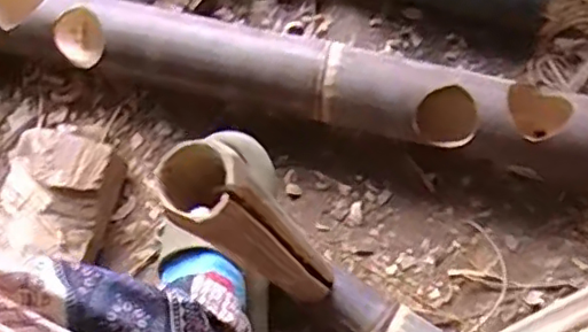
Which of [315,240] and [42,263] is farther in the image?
[315,240]

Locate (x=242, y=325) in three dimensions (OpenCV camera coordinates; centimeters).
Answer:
(-4.2, 13.0, 53.9)

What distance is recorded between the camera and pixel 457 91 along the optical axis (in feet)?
1.95

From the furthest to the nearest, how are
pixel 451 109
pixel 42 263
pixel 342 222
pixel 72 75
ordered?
pixel 72 75 → pixel 342 222 → pixel 451 109 → pixel 42 263

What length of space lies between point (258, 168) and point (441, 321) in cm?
22.7

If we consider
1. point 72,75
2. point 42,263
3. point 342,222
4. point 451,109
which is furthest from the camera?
point 72,75

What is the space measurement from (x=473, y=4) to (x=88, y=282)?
1.518 feet

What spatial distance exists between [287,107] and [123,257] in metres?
0.22

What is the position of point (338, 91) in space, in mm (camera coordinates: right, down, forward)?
(41, -68, 616)

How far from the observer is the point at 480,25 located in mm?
695

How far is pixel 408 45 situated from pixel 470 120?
0.492 ft

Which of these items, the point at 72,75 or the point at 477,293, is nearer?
the point at 477,293

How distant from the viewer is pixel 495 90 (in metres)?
0.59

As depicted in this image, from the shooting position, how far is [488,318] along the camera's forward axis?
0.61 m

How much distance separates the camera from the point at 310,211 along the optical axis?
668 mm

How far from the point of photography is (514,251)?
0.63 m

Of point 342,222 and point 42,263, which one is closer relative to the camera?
point 42,263

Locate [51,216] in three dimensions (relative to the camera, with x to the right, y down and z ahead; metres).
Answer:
(-0.227, 0.048, 0.633)

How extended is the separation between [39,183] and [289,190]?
0.23 m

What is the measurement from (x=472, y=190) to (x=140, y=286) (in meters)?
0.34

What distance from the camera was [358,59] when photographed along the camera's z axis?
2.032 feet

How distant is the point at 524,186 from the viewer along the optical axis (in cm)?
65.1

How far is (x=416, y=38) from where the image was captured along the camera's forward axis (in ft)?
2.35
